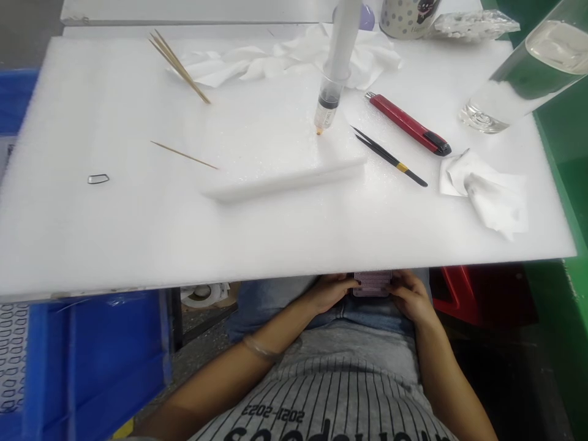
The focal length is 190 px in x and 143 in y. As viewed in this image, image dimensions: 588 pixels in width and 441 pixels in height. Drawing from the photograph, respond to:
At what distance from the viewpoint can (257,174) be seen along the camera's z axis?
7.14 inches

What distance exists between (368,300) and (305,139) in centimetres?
35.2

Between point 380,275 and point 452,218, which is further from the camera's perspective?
point 380,275

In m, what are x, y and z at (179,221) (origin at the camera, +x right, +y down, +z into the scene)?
(-0.107, 0.002, 0.229)

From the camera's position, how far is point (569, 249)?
143mm

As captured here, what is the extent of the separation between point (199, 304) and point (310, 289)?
64.9cm

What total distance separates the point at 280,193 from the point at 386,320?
1.045 ft

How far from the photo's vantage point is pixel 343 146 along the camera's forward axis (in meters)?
0.173

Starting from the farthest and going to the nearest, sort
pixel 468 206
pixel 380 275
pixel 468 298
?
pixel 468 298 > pixel 380 275 > pixel 468 206

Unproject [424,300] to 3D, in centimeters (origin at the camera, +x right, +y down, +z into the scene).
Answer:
(19.9, 16.7, 26.1)

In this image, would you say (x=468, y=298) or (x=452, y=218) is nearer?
(x=452, y=218)

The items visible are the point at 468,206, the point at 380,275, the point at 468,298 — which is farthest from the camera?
the point at 468,298

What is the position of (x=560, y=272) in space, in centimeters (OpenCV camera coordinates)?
(33.5, 9.0, 16.8)

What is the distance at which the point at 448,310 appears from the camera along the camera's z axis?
1.612 feet

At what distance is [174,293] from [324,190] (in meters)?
0.496

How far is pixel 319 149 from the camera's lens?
17.5cm

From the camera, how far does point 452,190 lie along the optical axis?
175mm

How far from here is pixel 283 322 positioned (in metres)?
0.299

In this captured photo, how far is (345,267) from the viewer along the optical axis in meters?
0.187

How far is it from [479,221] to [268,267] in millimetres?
229

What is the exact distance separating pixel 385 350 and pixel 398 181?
31.9cm

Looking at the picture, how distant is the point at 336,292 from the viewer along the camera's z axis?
290 millimetres
